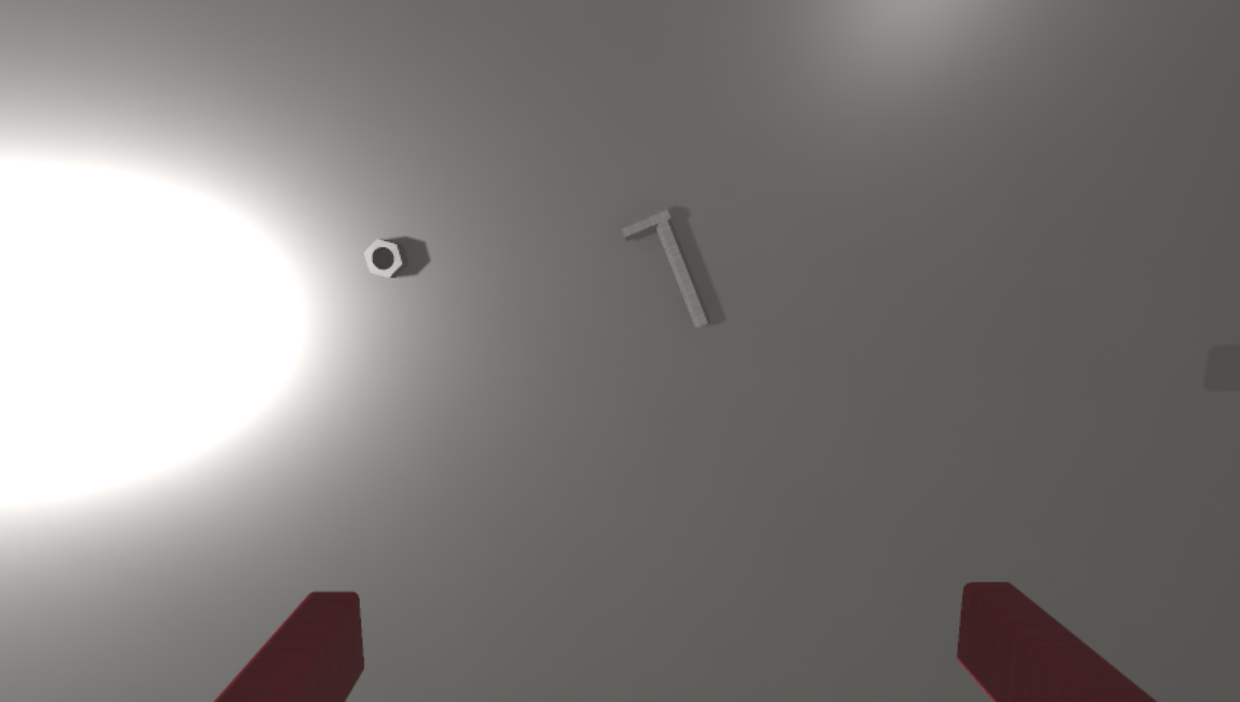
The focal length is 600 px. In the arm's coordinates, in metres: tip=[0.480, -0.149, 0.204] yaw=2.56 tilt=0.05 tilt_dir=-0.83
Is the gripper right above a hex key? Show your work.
Hex key: pixel (674, 258)
Where the gripper would land: (645, 399)
Offset right in the picture ≈ 0.014 m
Offset up in the picture ≈ 0.068 m
Picture right, in the arm's axes = (cos(yaw), sin(yaw)) = (cos(2.56), sin(2.56)) = (-0.836, 0.549)
Picture up, in the arm's axes = (-sin(yaw), cos(yaw)) = (-0.549, -0.836)
Move = offset right × picture right + offset up × picture up = 0.014 × (-0.836, 0.549) + 0.068 × (-0.549, -0.836) = (-0.049, -0.049) m
Target = tip + move = (0.480, -0.149) + (-0.049, -0.049) = (0.431, -0.198) m
Distance to move = √((-0.049)² + (-0.049)²) = 0.069 m
Lined up (within 0.02 m)? 0.069 ≥ 0.02, so no
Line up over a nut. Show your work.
Nut: pixel (375, 258)
Where the gripper would land: (645, 399)
Offset right in the picture ≈ -0.126 m
Offset up in the picture ≈ 0.068 m
Picture right, in the arm's axes = (cos(yaw), sin(yaw)) = (cos(2.56), sin(2.56)) = (-0.836, 0.549)
Picture up, in the arm's axes = (-sin(yaw), cos(yaw)) = (-0.549, -0.836)
Move = offset right × picture right + offset up × picture up = -0.126 × (-0.836, 0.549) + 0.068 × (-0.549, -0.836) = (0.068, -0.126) m
Target = tip + move = (0.480, -0.149) + (0.068, -0.126) = (0.548, -0.275) m
Distance to move = √(0.068² + (-0.126)²) = 0.143 m
Already lined up (within 0.02 m)? 0.143 ≥ 0.02, so no
